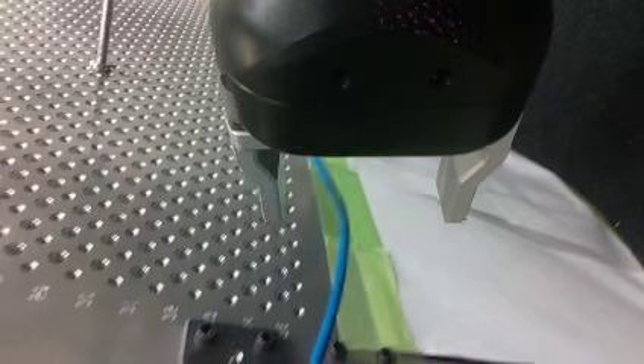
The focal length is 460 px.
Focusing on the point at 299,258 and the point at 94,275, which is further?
the point at 299,258

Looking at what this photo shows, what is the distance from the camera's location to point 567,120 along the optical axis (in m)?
0.679

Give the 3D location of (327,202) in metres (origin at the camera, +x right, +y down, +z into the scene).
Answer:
(0.000, 0.005, 0.375)

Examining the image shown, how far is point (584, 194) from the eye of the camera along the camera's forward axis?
66.8 centimetres

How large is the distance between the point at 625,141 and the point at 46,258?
0.682 metres

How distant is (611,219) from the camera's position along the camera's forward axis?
0.620m

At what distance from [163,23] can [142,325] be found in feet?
1.489

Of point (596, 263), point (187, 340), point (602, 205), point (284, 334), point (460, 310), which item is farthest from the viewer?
point (602, 205)

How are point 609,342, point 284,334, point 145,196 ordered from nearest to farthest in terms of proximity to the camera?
point 284,334 < point 145,196 < point 609,342

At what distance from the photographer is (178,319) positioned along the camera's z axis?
0.233 metres

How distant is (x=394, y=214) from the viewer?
1.319 feet

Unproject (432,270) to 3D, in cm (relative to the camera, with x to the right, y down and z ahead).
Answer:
(8.0, 5.7, 35.4)

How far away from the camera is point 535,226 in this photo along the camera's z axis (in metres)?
0.498

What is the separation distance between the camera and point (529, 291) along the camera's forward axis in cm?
38.4

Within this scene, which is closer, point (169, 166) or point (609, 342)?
point (169, 166)

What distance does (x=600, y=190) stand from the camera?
651 millimetres

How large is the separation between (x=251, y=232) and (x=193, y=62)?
0.277 m

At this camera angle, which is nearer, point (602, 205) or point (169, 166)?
point (169, 166)

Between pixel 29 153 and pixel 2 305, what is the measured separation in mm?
122

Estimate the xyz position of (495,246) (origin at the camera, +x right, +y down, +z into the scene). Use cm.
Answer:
(15.5, 4.6, 42.5)

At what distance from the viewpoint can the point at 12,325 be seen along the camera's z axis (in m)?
0.199

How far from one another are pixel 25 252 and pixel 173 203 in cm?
9.1

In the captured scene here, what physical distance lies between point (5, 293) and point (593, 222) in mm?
610
